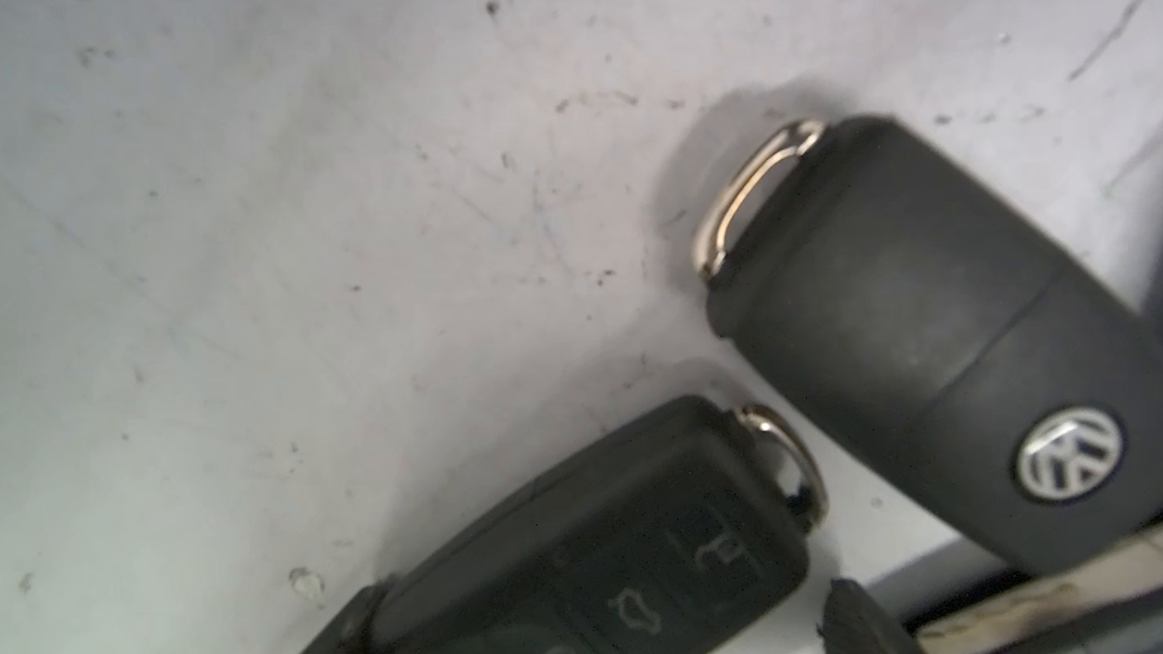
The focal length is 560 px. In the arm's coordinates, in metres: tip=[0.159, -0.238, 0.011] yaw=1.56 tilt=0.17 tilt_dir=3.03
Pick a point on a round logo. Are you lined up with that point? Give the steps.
Round logo: at (1071, 451)
Where the gripper would land: (585, 600)
Gap right in the image ≈ 0.059 m
Gap up in the image ≈ 0.039 m
Image right, in the arm's axes = (cos(yaw), sin(yaw)) = (cos(1.56), sin(1.56)) = (0.011, 1.000)
Image up, in the arm's axes = (-sin(yaw), cos(yaw)) = (-1.000, 0.011)
Move = gap right × image right + gap up × image up = 0.059 × (0.011, 1.000) + 0.039 × (-1.000, 0.011) = (-0.038, 0.059) m
Target = tip + move = (0.159, -0.238) + (-0.038, 0.059) = (0.121, -0.179) m
Distance to move = √((-0.038)² + 0.059²) = 0.070 m
Lined up (within 0.02 m)? 0.070 ≥ 0.02, so no
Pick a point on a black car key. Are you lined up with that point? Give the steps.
Black car key: at (641, 551)
Where the gripper would land: (585, 600)
Gap right in the image ≈ 0.008 m
Gap up in the image ≈ 0.024 m
Image right, in the arm's axes = (cos(yaw), sin(yaw)) = (cos(1.56), sin(1.56)) = (0.011, 1.000)
Image up, in the arm's axes = (-sin(yaw), cos(yaw)) = (-1.000, 0.011)
Move = gap right × image right + gap up × image up = 0.008 × (0.011, 1.000) + 0.024 × (-1.000, 0.011) = (-0.024, 0.008) m
Target = tip + move = (0.159, -0.238) + (-0.024, 0.008) = (0.135, -0.230) m
Distance to move = √((-0.024)² + 0.008²) = 0.025 m
Lined up (within 0.02 m)? 0.025 ≥ 0.02, so no
